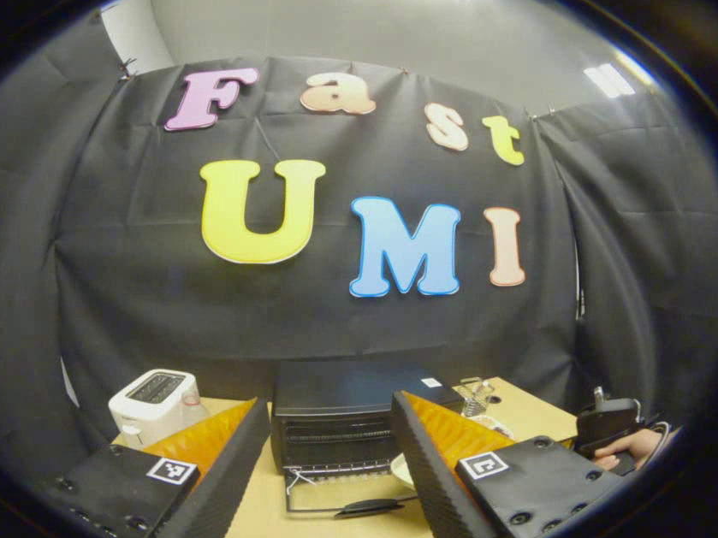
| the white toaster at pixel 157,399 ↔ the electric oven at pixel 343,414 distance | 14 in |
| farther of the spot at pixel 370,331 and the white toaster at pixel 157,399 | the spot at pixel 370,331 |
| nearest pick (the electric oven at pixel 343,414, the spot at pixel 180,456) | the spot at pixel 180,456 |
